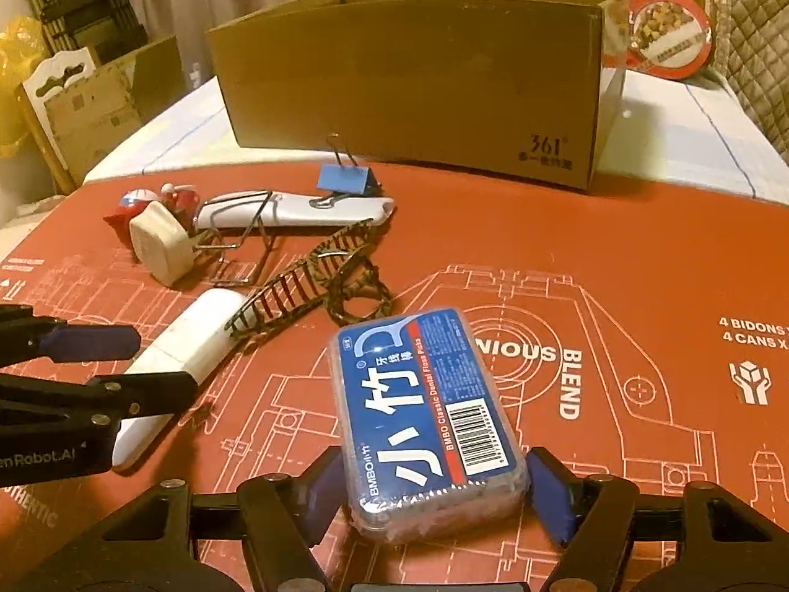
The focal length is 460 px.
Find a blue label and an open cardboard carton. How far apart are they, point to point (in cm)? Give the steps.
Blue label: at (429, 413), depth ≈ 13.7 cm
Open cardboard carton: at (414, 78), depth ≈ 28.4 cm
Difference across the image ≈ 20.5 cm
Depth difference = 28.4 − 13.7 = 14.7 cm
Distance = √(difference across the image² + depth difference²) = √(20.5² + 14.7²) = 25.2 cm
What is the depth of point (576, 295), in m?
0.23
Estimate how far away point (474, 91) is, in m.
0.28
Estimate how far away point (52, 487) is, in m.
0.17
